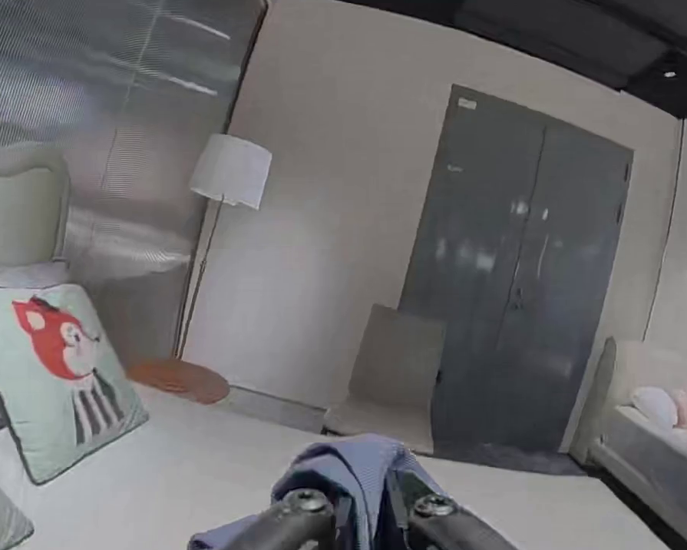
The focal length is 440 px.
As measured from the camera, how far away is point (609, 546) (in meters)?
0.81

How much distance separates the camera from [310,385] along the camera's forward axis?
9.144 feet

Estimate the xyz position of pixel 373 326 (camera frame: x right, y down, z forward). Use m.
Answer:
(0.136, 0.233, 1.984)

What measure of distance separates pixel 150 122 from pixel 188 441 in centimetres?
145.1

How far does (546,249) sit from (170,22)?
257.7 cm

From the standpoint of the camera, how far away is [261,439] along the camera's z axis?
1121mm

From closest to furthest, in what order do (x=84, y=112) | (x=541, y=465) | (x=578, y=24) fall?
(x=84, y=112) < (x=578, y=24) < (x=541, y=465)

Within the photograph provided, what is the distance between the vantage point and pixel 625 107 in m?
2.65

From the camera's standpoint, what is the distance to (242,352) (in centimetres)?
278.1

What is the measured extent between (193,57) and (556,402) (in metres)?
3.15

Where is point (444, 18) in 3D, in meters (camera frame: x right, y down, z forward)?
(0.673, -1.804, 2.675)

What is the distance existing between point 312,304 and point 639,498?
2.33 m

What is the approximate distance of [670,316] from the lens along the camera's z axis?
268.2 centimetres

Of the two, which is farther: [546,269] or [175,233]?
[546,269]

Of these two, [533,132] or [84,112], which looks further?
[533,132]

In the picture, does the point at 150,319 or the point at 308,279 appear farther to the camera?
the point at 308,279

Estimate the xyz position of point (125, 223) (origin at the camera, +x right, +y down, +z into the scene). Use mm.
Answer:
(-973, -233, 1798)

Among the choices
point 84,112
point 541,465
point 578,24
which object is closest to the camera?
point 84,112

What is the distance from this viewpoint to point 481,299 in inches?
108.54

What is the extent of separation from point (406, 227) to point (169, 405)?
6.363ft

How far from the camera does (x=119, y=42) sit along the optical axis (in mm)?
1373

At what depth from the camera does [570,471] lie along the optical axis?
2.50 metres

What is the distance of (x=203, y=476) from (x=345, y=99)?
8.102 ft
